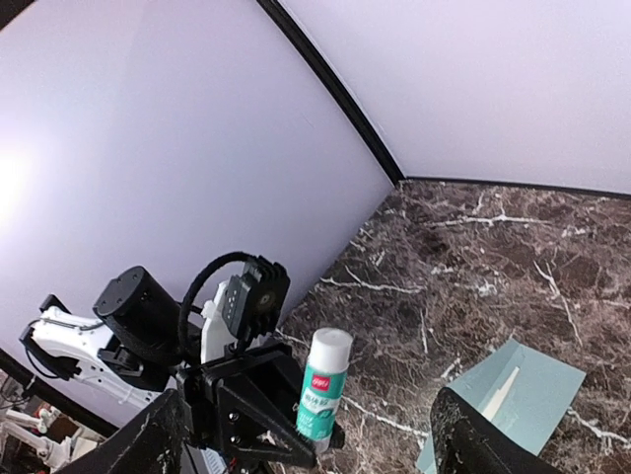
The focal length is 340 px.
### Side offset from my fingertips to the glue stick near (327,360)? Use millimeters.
Right 11 mm

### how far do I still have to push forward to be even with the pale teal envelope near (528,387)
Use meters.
0.163 m

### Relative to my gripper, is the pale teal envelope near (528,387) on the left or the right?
Right

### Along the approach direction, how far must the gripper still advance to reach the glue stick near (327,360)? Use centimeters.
6.3 cm

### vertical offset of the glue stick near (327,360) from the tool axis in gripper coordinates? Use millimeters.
Down 44 mm

